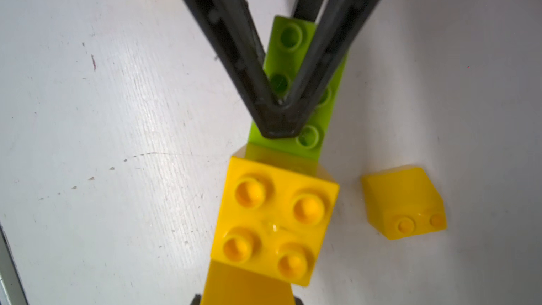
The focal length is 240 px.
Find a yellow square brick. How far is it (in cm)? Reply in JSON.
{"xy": [274, 221], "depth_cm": 7.3}
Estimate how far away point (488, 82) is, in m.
0.148
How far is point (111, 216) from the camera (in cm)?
18.3
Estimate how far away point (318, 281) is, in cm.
17.3
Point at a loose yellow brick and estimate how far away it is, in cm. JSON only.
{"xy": [403, 206], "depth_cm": 13.4}
